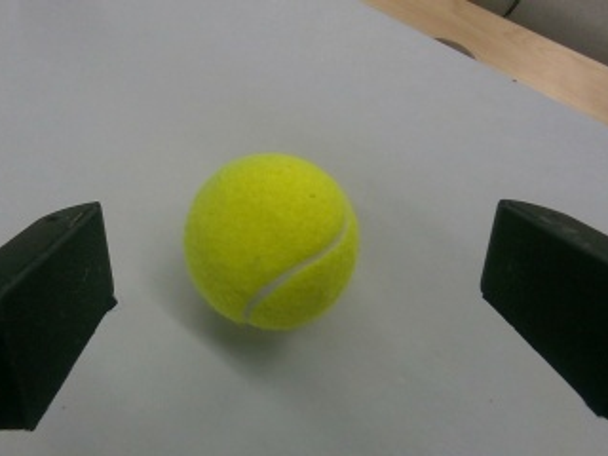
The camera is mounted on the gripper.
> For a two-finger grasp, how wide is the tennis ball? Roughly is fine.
About 6 cm
